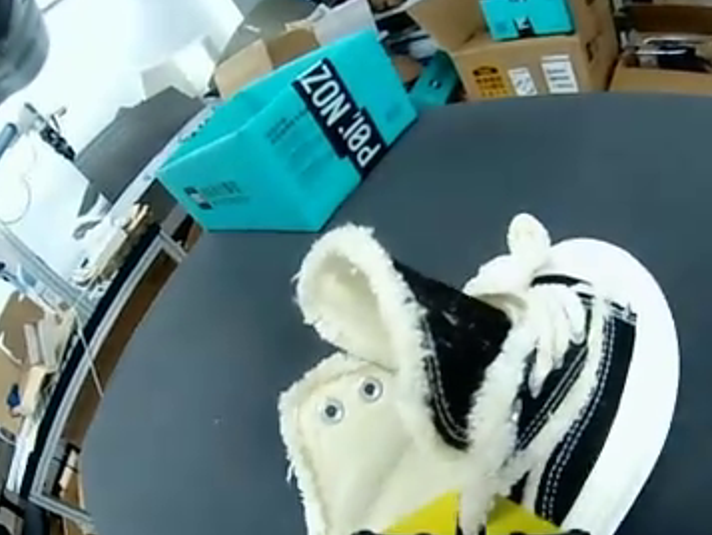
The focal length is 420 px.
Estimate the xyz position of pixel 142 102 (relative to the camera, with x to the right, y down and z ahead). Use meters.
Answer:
(-1.616, -1.212, 2.614)

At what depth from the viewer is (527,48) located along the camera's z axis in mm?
1163

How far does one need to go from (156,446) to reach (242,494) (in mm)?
176

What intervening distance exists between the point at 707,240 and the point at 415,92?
1562 millimetres

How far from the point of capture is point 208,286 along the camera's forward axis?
1.821 ft

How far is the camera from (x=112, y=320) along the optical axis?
1142 millimetres

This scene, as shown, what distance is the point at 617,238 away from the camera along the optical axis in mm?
242

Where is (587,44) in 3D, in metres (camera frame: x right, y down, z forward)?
(0.674, -0.755, 1.066)

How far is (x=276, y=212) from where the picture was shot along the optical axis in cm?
47.8

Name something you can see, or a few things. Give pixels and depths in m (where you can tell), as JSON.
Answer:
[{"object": "shoebox", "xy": [290, 130], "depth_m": 0.412}, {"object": "shoe", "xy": [399, 396]}]

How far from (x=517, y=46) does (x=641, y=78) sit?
1.483ft

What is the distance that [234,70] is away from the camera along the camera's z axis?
159.4 centimetres

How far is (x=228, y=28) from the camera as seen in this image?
2.98m

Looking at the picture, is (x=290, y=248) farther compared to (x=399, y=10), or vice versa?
(x=399, y=10)

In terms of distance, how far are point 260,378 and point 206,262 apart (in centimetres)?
31.7

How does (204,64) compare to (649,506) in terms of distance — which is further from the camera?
(204,64)

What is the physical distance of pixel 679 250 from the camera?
0.21 meters

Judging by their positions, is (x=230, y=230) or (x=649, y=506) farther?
(x=230, y=230)
